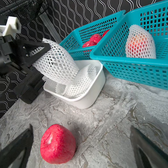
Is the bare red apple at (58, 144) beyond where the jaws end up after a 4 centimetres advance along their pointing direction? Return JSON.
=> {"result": true}
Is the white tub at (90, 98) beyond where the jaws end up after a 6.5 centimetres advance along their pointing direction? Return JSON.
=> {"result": true}
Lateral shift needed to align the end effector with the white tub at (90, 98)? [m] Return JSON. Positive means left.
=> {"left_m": -0.020}
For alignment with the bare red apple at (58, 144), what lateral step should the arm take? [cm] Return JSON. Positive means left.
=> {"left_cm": 5.0}
